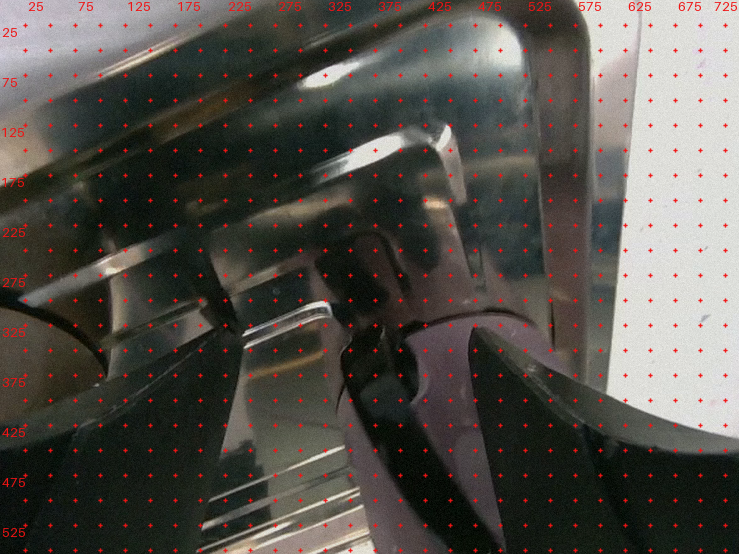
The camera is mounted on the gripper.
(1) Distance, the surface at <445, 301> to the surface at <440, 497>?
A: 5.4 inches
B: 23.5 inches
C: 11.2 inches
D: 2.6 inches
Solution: D
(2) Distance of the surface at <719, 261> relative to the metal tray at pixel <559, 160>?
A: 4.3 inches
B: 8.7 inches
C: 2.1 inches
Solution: A
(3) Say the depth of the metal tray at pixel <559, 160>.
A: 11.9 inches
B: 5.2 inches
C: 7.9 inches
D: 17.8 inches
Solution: B
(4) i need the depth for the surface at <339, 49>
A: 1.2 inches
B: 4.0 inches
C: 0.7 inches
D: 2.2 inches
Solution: B
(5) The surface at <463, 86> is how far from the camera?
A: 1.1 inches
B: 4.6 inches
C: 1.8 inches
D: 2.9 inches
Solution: B
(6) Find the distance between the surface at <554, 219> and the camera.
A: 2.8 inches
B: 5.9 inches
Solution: B
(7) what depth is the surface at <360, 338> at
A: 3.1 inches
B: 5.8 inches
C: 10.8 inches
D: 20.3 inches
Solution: B
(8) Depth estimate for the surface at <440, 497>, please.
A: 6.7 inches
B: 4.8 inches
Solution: B
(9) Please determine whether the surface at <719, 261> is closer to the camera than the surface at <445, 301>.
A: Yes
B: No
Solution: B
